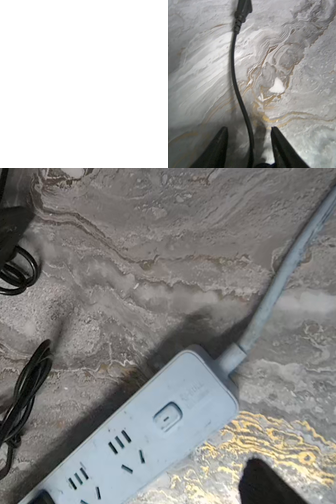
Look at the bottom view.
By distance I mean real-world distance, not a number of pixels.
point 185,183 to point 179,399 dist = 12.7 centimetres
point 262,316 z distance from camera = 20.4 centimetres
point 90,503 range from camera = 23.0 centimetres
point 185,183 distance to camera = 21.2 centimetres
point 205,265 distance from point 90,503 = 16.6 centimetres
